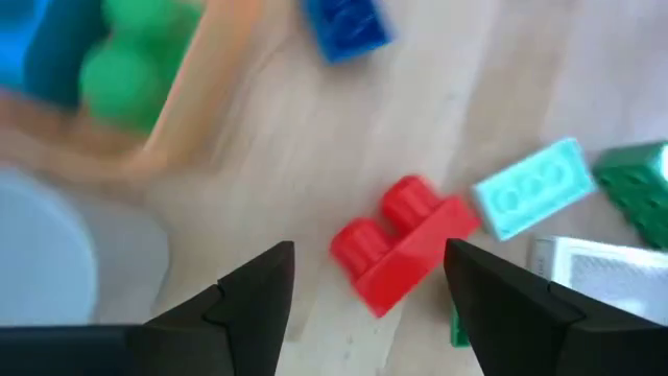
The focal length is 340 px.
**Which is closer: the teal brick located at (532,188), the red brick located at (402,242)?**
The red brick is nearer the lens.

**Would the teal brick located at (532,188) go between two walls 3 in apart? (yes/no)**
Yes.

